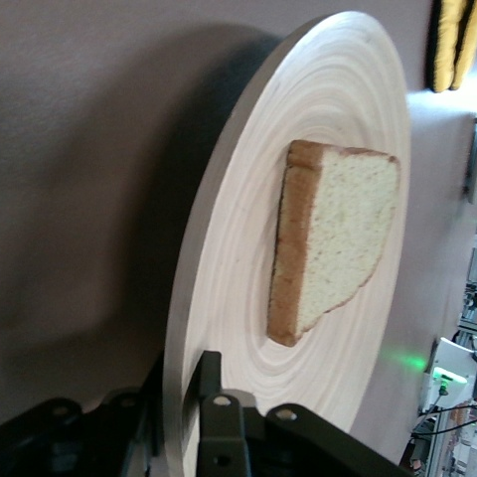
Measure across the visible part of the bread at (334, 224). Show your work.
Actual span ≈ 10.5 cm
Opposite edges: (322, 315), (345, 148)
Apparent span = √((345 − 322)² + (315 − 148)²) = 169 px
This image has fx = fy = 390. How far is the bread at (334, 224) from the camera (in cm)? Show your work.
Distance = focal length × actual span / apparent span = 390 × 10.5 / 169 = 24.2 cm
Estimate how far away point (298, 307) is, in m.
0.22
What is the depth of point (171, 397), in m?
0.13
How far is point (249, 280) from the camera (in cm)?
20.2
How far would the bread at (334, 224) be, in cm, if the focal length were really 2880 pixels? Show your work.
Distance = focal length × actual span / apparent span = 2880 × 10.5 / 169 = 178.9 cm
